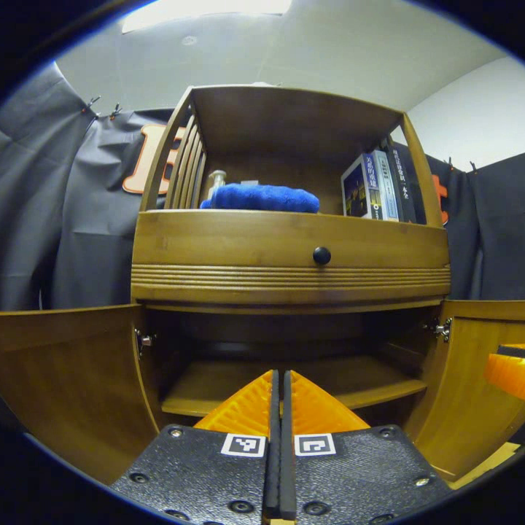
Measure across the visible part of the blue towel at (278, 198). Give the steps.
True span: about 17.4 cm
Endpoints: (212, 195), (319, 200)
Span in the image = sqrt((319 - 212)^2 + (200 - 195)^2) = 107 px
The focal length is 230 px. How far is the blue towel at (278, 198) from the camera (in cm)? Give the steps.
Distance = focal length * true span / span in the image = 230 * 17.4 / 107 = 37.4 cm
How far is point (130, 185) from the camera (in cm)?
61.7
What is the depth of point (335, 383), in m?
0.431
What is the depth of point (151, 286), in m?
0.279
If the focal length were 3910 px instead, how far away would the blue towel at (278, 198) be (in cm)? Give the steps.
Distance = focal length * true span / span in the image = 3910 * 17.4 / 107 = 635.8 cm
